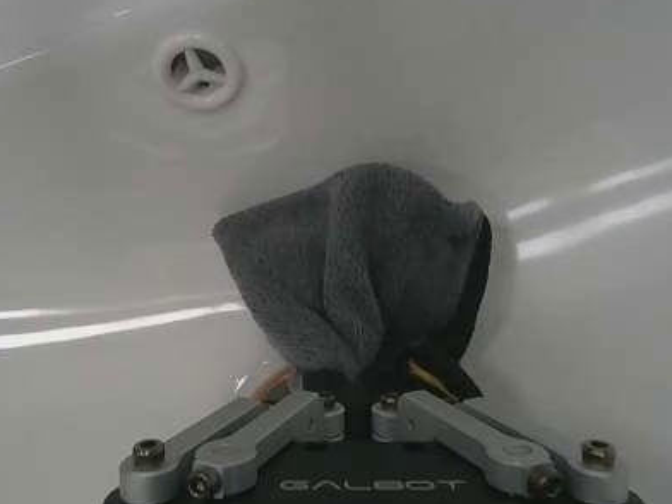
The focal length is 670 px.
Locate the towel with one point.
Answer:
(352, 261)

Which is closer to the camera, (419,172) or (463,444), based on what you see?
(463,444)

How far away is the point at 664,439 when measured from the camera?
0.700ft

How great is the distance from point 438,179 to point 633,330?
0.08 metres

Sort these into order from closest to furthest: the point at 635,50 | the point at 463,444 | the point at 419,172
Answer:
the point at 463,444 → the point at 635,50 → the point at 419,172

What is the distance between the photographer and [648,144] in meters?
0.21

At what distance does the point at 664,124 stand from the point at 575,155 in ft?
0.09

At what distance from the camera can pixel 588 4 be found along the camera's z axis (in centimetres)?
18.2

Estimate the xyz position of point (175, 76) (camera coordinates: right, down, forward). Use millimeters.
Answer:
(-50, -55, 204)

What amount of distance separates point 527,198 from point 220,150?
10.4cm

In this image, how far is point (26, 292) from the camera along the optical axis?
26.0 cm

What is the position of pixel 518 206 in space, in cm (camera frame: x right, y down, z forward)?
(6.1, -1.5, 22.5)

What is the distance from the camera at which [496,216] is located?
0.23 m

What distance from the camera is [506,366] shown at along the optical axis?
0.23 m

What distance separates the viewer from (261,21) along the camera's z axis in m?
0.19

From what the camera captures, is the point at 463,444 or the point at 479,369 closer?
the point at 463,444

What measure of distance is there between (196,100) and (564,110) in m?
0.12

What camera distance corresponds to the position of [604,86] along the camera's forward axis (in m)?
0.20
